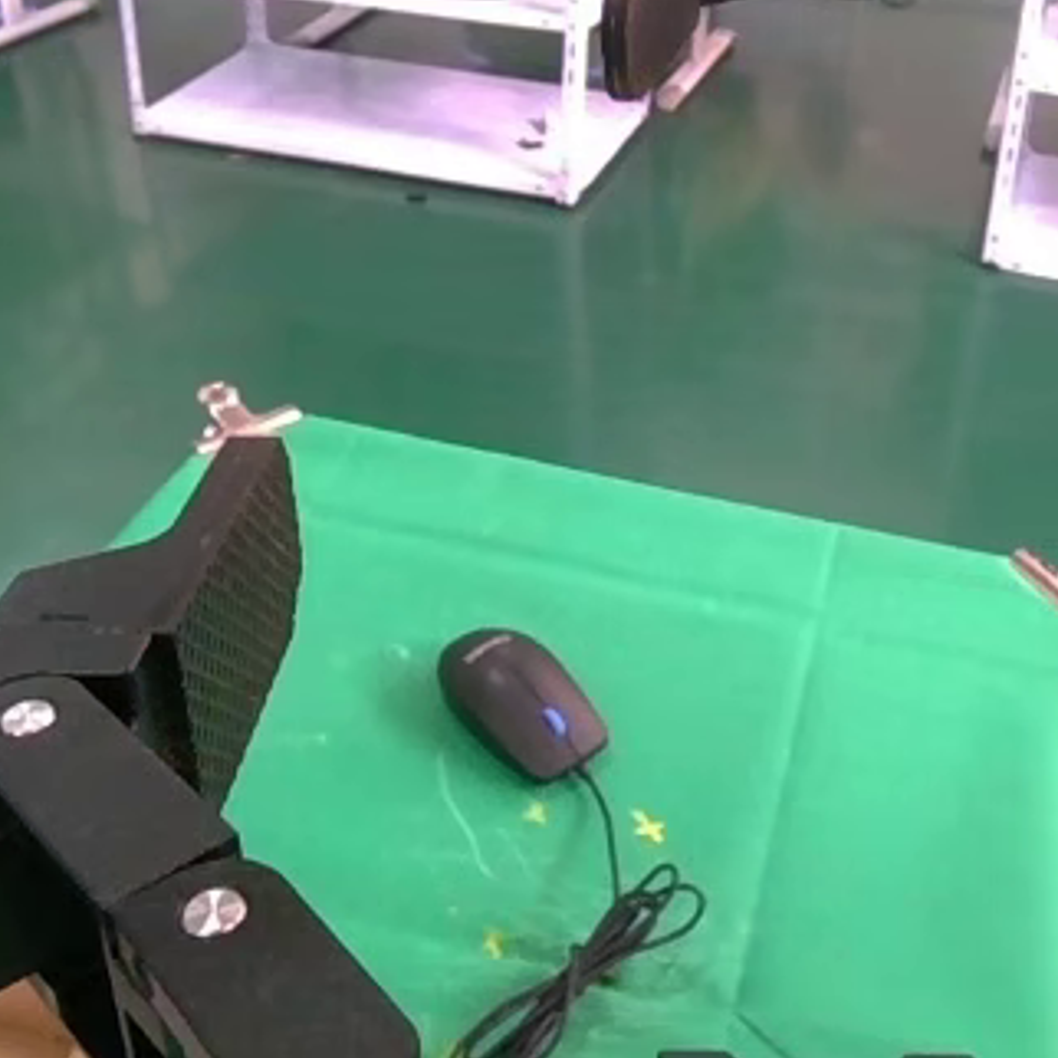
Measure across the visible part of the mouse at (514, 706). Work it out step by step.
True span: about 5.4 cm
Opposite edges: (481, 740), (558, 664)
Span in the image = sqrt((558 - 481)^2 + (740 - 664)^2) = 108 px
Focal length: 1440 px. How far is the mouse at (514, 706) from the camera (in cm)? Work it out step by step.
Distance from the camera = focal length * true span / span in the image = 1440 * 5.4 / 108 = 72.0 cm
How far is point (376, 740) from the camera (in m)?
0.744
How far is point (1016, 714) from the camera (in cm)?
78.4
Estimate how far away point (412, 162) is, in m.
2.652
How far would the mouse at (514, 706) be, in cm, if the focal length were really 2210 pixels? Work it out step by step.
Distance from the camera = focal length * true span / span in the image = 2210 * 5.4 / 108 = 110.5 cm
